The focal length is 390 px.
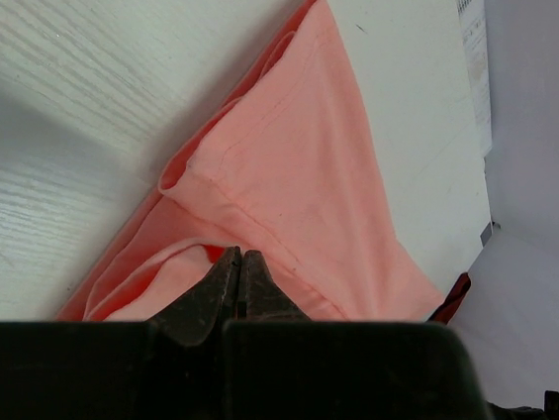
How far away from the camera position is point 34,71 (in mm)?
125

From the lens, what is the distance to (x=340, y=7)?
0.689 ft

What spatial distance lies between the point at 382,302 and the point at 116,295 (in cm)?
37.6

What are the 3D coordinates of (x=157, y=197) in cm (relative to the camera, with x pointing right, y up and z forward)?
(-5.8, 0.6, 18.3)

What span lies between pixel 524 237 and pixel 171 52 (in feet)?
2.971

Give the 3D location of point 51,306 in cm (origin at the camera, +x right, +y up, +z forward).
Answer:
(-10.5, -4.5, 17.2)

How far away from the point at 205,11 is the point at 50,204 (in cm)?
10.0

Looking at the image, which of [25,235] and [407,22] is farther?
[407,22]

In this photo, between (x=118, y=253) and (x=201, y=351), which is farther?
(x=118, y=253)

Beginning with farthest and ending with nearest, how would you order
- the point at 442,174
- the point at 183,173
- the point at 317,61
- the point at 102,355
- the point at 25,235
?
the point at 442,174 → the point at 317,61 → the point at 183,173 → the point at 25,235 → the point at 102,355

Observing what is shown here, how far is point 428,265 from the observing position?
60.3cm

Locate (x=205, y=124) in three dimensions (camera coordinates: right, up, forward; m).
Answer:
(-0.035, 0.040, 0.181)

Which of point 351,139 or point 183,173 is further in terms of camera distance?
point 351,139

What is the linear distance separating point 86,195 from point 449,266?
67.9 cm

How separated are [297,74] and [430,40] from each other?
0.492 ft

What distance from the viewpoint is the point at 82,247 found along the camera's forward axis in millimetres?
169

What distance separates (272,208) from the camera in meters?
0.242

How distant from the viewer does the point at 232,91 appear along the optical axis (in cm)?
18.6

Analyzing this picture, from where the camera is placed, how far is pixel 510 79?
1.366ft

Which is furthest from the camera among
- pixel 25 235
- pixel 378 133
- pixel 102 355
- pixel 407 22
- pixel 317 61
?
pixel 378 133

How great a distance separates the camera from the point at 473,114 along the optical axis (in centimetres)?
42.4

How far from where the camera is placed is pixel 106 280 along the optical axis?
179mm

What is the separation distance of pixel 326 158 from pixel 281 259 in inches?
3.05
